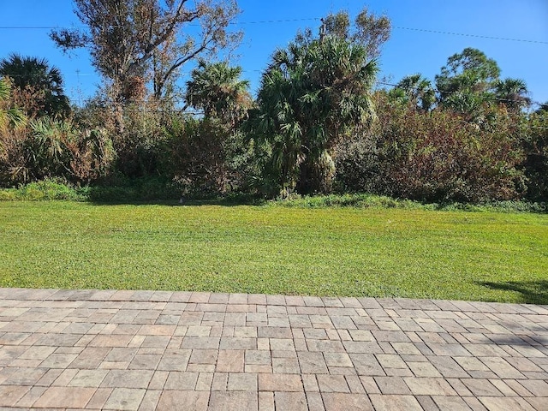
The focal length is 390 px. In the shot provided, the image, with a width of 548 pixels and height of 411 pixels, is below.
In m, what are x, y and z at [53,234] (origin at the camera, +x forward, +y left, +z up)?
(6.61, 3.75, -0.49)

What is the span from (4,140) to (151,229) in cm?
801

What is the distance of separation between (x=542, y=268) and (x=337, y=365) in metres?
4.22

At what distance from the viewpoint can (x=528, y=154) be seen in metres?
12.9

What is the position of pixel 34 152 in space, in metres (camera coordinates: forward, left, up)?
(12.23, 7.52, 1.66)

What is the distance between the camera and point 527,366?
8.84 ft

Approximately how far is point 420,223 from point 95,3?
49.6ft

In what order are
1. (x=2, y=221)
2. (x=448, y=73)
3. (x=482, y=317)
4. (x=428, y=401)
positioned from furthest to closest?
(x=448, y=73) → (x=2, y=221) → (x=482, y=317) → (x=428, y=401)

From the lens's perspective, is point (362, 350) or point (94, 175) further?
point (94, 175)

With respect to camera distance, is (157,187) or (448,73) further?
(448,73)

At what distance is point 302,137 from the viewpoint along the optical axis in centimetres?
1139

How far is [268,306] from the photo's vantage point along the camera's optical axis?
143 inches

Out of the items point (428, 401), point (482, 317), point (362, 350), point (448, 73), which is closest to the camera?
point (428, 401)

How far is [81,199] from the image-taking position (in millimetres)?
11484

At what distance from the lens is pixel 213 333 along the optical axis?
3025 mm

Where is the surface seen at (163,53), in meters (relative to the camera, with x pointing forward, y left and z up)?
(17.84, 5.05, 6.97)

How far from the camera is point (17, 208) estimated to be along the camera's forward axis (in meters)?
9.59

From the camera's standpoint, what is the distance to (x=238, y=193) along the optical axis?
12.6m

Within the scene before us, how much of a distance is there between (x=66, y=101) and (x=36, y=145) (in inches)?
152

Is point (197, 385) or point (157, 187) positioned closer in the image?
point (197, 385)

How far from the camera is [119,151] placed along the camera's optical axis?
13562 mm

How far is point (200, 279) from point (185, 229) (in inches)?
118

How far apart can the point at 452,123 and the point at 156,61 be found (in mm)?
13073
